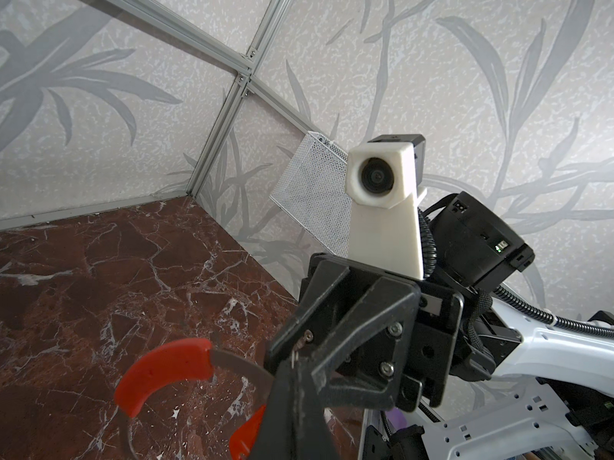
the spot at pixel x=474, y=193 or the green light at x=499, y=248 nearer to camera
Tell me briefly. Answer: The green light at x=499, y=248, it seems.
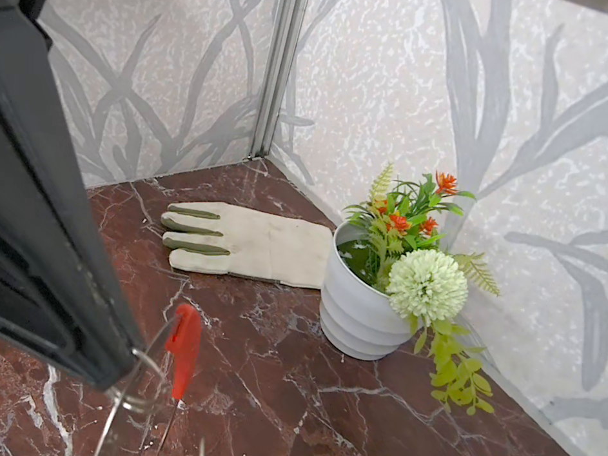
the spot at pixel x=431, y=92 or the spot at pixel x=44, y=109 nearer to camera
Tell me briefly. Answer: The spot at pixel x=44, y=109, it seems.
